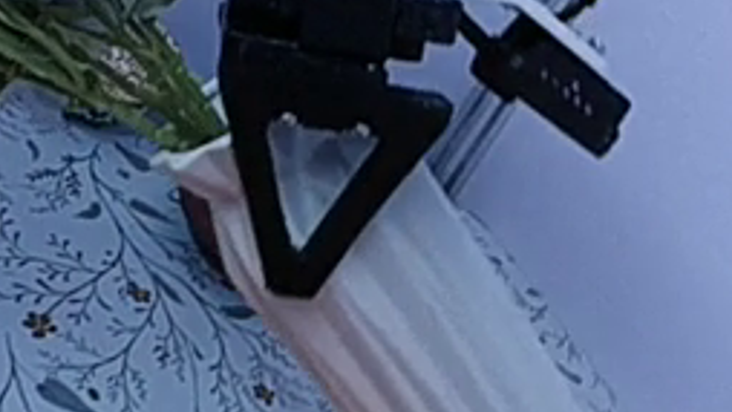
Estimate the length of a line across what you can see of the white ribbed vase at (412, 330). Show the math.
Physical span ≈ 7.7 cm
Edge pixels: (325, 394), (496, 271)
Span in pixels = √((496 − 325)² + (394 − 271)²) = 211 px
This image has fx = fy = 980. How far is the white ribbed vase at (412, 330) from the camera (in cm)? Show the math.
Depth = focal length × physical span ÷ span in pixels = 980 × 7.7 ÷ 211 = 35.8 cm
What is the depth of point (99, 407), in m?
0.45
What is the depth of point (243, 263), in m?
0.34
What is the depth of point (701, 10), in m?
0.74
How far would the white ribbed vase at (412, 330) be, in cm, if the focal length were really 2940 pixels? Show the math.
Depth = focal length × physical span ÷ span in pixels = 2940 × 7.7 ÷ 211 = 107.3 cm
